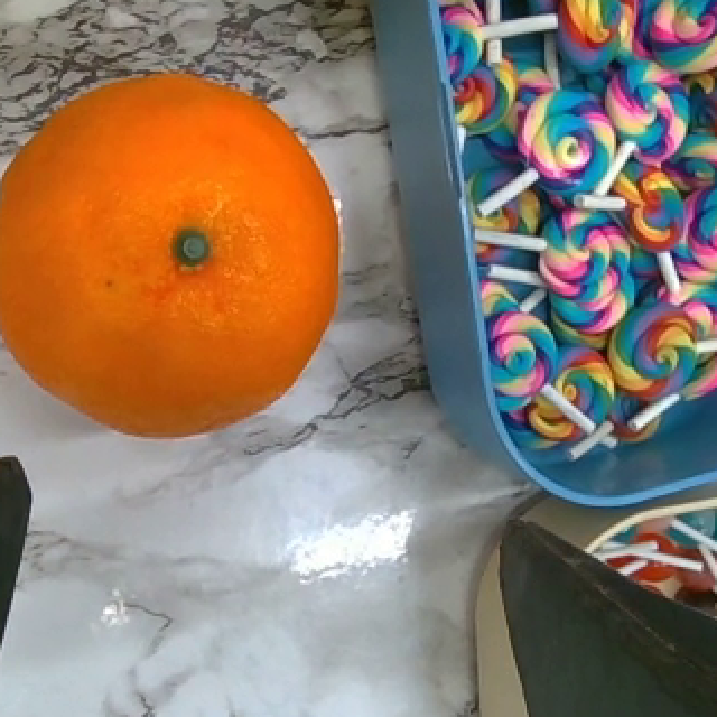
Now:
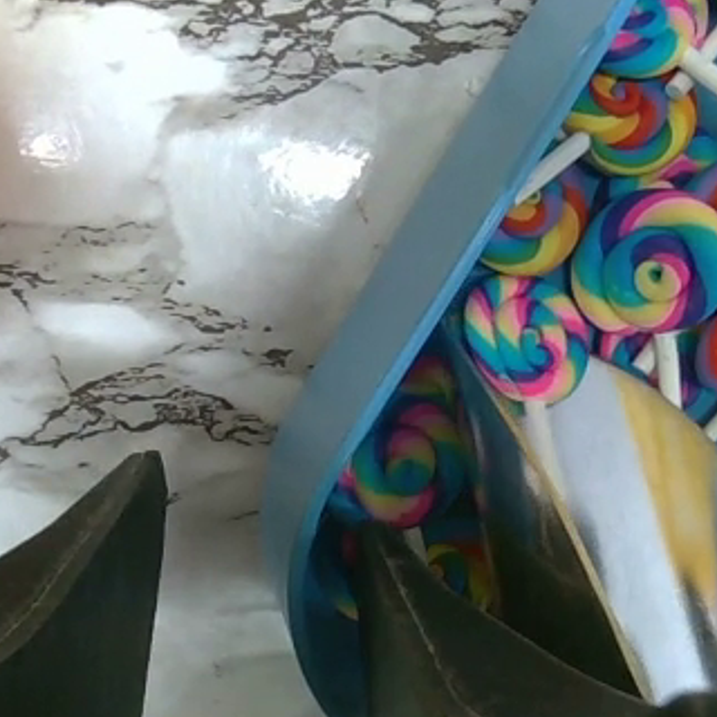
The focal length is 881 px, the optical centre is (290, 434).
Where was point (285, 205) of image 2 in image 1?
hidden
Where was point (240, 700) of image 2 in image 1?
[477, 574]
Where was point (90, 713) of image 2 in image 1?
on the gripper
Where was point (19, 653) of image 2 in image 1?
on the gripper
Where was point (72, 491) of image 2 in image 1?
[358, 446]
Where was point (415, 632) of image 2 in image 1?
on the gripper
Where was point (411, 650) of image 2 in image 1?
on the gripper
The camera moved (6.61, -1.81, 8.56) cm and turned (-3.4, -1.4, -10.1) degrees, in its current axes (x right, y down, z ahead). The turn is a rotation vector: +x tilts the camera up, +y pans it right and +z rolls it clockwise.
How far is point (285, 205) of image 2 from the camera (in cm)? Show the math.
In image 1: hidden, so can't triangulate
Depth by eye: about 15.7 cm
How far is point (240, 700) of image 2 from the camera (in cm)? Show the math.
In image 1: (477, 574)
Lens distortion: small
Corrected for the turn = (477, 574) rotated by (3.4, 1.4, 10.1) degrees = (475, 554)
Disparity in x = 475 - 240 = 235 px
Pixels from centre = 475 - 290 = 185 px
Depth = (focal length * move right - pixels from centre * move ahead) / disparity = (881 * 6.61 - 185 * 8.56) / 235 = (5823.41 - 1583.6) / 235 = 4239.81 / 235 = 18.0 cm
